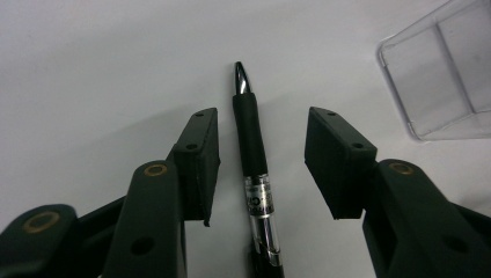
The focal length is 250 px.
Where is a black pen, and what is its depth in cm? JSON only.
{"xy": [266, 257], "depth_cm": 11.6}
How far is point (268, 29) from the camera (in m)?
0.13
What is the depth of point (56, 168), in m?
0.11
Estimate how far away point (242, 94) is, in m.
0.12
